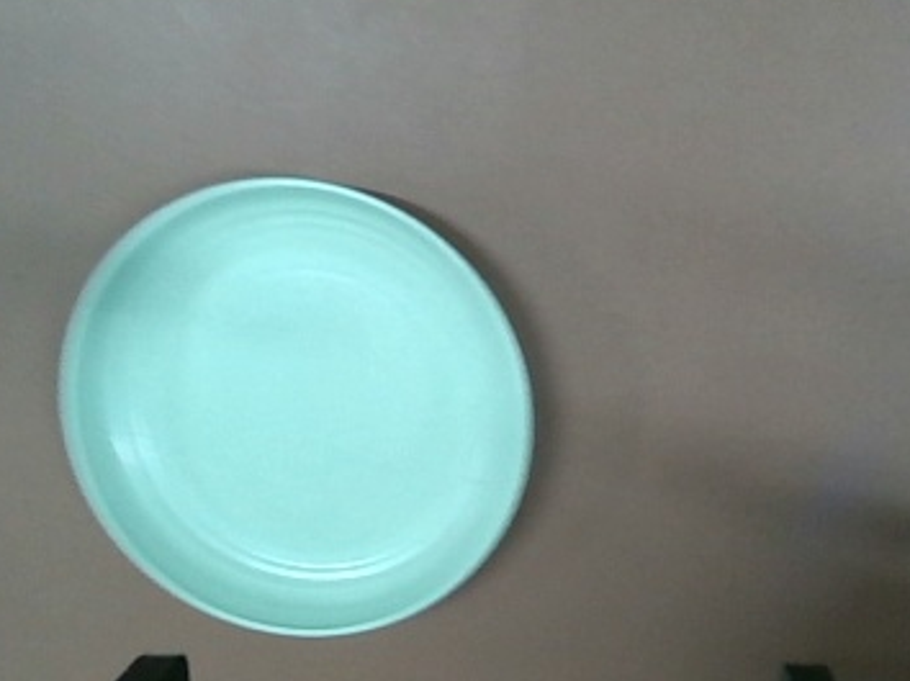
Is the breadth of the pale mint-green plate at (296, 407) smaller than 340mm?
Yep.
